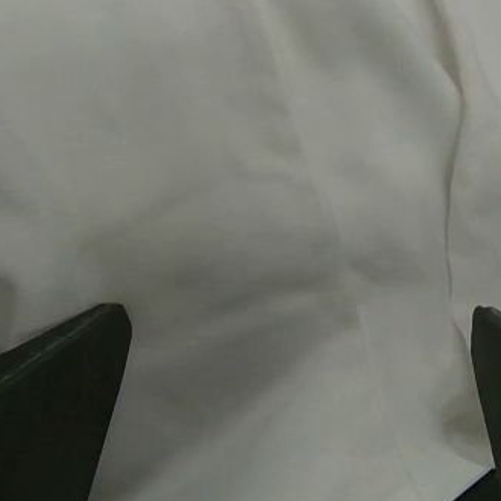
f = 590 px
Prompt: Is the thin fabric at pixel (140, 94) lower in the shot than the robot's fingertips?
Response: No.

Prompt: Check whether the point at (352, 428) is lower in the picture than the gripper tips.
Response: Yes.

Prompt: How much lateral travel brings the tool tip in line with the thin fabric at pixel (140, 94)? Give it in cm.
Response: left by 3.7

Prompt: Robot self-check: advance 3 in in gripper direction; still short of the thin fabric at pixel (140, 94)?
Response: No.

